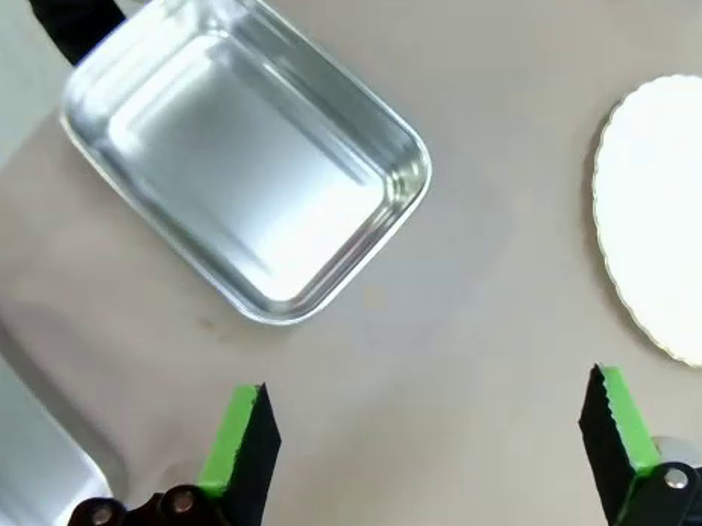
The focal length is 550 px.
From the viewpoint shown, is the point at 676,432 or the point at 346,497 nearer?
the point at 346,497

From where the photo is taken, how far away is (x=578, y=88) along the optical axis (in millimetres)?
354

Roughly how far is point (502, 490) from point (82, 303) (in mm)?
279

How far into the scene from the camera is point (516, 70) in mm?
350

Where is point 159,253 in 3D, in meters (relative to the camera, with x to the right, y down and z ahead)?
(-0.112, -0.005, 0.310)

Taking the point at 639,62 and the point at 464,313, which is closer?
the point at 464,313

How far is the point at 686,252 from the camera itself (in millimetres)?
341

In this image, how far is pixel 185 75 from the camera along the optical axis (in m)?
0.317

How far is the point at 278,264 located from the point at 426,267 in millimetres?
88

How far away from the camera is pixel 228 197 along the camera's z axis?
12.43 inches

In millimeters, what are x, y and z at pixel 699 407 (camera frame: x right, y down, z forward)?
(252, 108, 336)

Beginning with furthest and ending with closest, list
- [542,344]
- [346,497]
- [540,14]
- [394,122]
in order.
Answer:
[540,14], [542,344], [346,497], [394,122]

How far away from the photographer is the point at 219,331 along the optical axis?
12.17 inches

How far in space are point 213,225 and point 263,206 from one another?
3.1 centimetres

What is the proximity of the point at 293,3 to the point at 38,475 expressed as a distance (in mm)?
342

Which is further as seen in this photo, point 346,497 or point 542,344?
point 542,344

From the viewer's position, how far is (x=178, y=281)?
31.0 centimetres

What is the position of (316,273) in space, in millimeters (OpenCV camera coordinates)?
(-20, 6, 316)

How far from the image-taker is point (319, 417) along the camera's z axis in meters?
0.310

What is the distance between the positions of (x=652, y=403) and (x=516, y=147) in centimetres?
20.1

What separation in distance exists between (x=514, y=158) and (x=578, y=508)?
0.237m

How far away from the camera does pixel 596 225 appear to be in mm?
342

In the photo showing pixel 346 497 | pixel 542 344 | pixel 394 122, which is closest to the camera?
pixel 394 122
